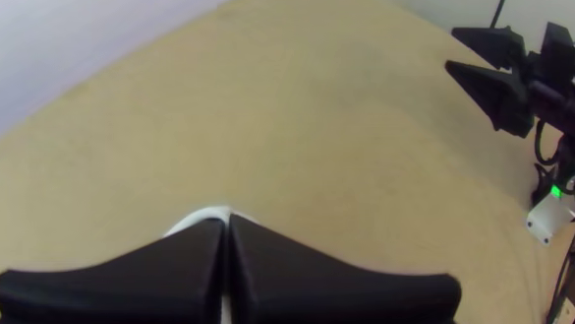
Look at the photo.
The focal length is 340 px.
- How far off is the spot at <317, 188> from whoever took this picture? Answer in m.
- I'd say 0.401 m.
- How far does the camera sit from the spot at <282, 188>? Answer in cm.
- Maybe 39.6 cm.
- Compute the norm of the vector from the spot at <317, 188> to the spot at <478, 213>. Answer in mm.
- They're about 219 mm apart.
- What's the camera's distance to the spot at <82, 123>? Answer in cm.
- Estimated at 42.9 cm.
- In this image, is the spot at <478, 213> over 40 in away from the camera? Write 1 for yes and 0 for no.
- 0
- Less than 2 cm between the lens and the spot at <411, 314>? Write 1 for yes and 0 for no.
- 0
